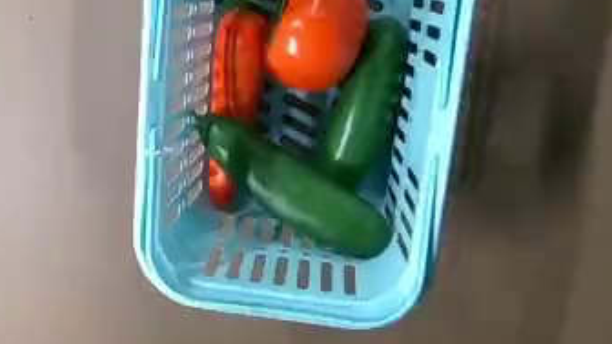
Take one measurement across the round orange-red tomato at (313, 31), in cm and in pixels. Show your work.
Actual size ≈ 6.5 cm
Endpoints: (278, 18), (361, 50)
Size in the image = √((361 − 278)² + (50 − 18)²) = 89 px
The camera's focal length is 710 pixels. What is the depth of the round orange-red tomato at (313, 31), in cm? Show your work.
Depth = focal length × actual size ÷ size in the image = 710 × 6.5 ÷ 89 = 51.9 cm
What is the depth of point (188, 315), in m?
0.656
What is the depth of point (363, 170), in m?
0.561
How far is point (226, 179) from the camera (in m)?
0.577
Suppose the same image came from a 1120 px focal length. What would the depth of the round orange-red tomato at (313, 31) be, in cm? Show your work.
Depth = focal length × actual size ÷ size in the image = 1120 × 6.5 ÷ 89 = 81.8 cm
